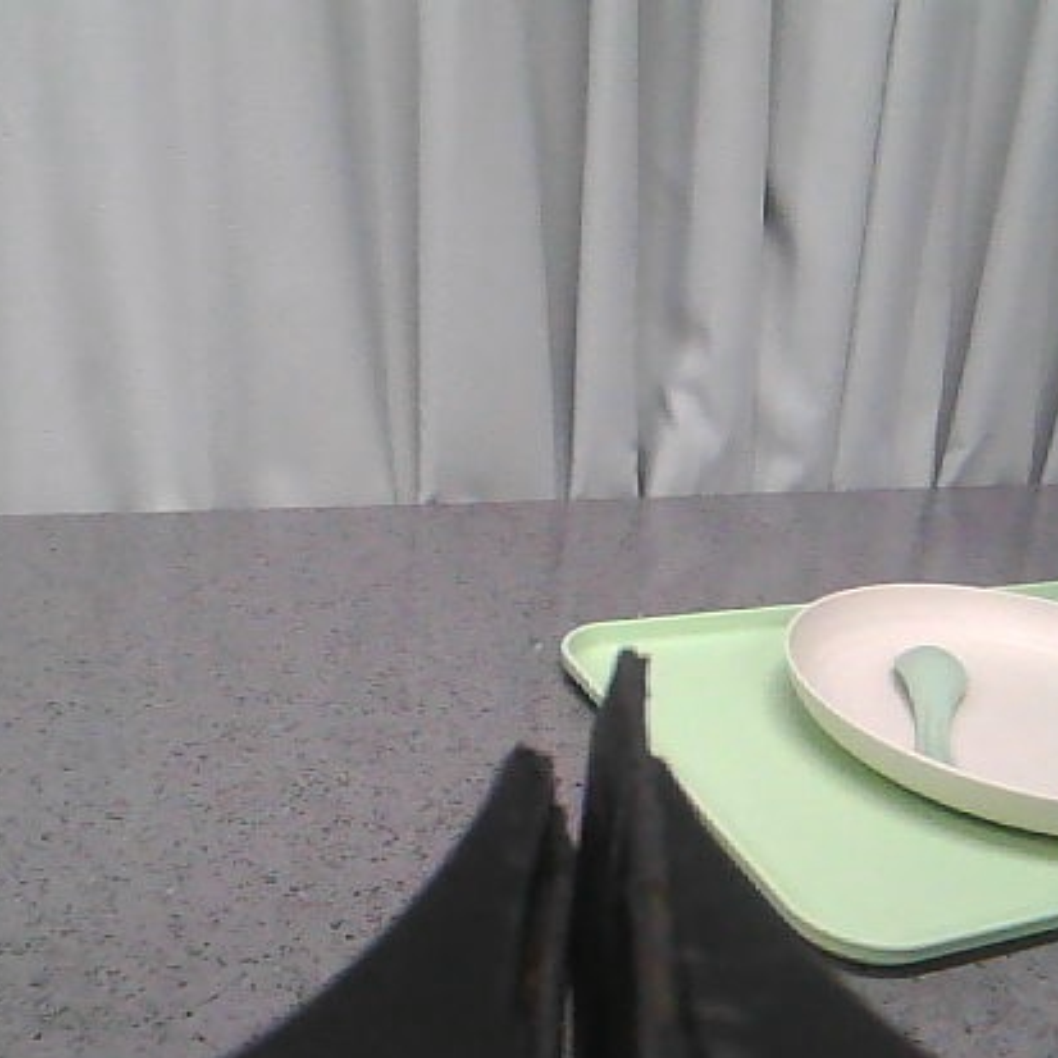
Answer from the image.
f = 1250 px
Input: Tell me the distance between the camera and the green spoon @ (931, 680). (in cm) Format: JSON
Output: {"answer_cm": 60.6}
